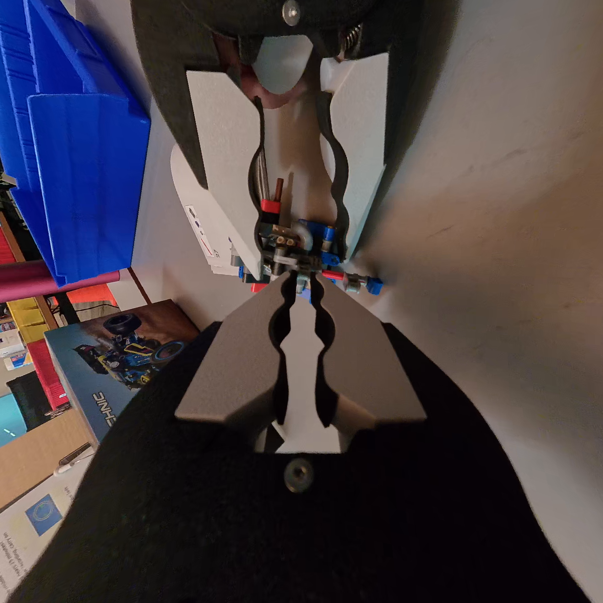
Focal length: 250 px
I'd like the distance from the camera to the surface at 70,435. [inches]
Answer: ~12.0 inches
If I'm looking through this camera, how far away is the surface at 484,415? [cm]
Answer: ~15.2 centimeters
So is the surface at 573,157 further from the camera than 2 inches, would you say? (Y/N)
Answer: Y
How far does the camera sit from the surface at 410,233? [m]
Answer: ~0.150 meters
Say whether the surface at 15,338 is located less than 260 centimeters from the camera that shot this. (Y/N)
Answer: Y
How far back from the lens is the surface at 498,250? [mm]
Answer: ~126 millimeters
